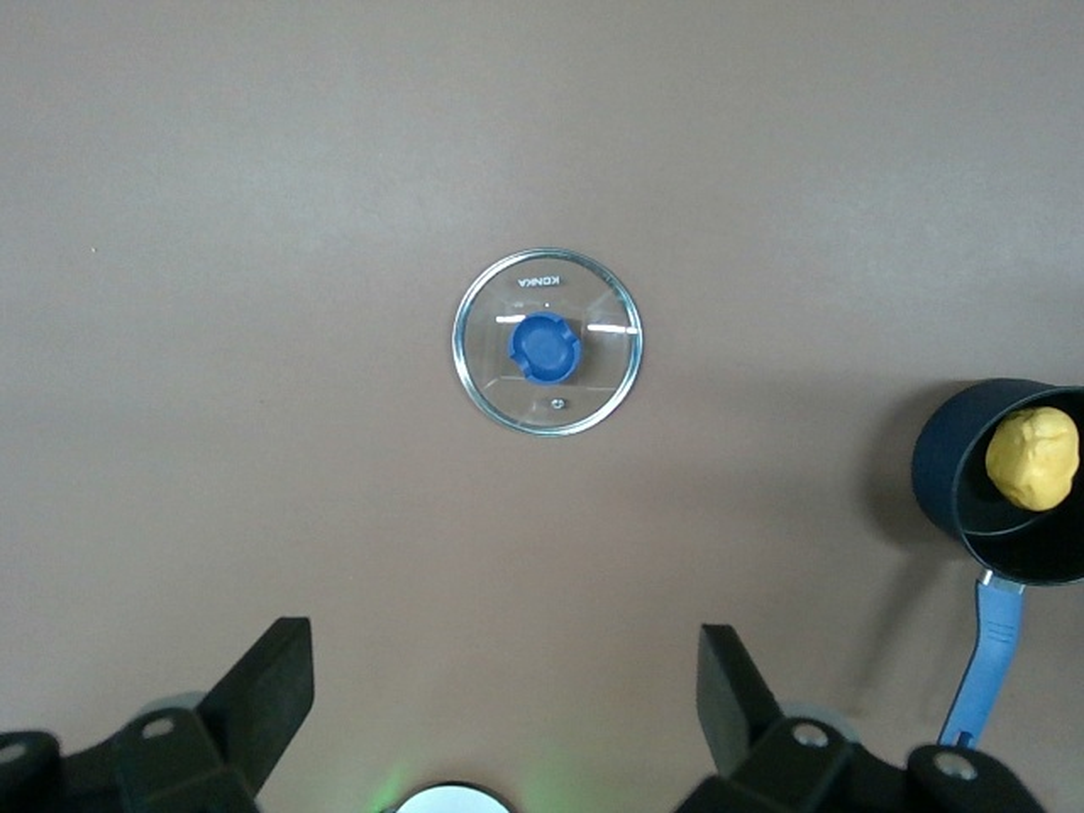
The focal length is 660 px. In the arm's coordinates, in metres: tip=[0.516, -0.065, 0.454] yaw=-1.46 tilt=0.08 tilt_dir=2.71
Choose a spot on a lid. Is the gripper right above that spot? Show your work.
Lid: at (547, 342)
Going straight down, the gripper lands at: (557, 403)
Offset right in the picture ≈ -0.005 m
Offset up in the picture ≈ 0.059 m
Picture right, in the arm's axes = (cos(yaw), sin(yaw)) = (cos(-1.46), sin(-1.46)) = (0.111, -0.994)
Picture up, in the arm's axes = (-sin(yaw), cos(yaw)) = (0.994, 0.111)
Move = offset right × picture right + offset up × picture up = -0.005 × (0.111, -0.994) + 0.059 × (0.994, 0.111) = (0.058, 0.012) m
Target = tip + move = (0.516, -0.065) + (0.058, 0.012) = (0.574, -0.053) m
Length of the move = √(0.058² + 0.012²) = 0.059 m
Lined up (within 0.02 m)? 0.059 ≥ 0.02, so no
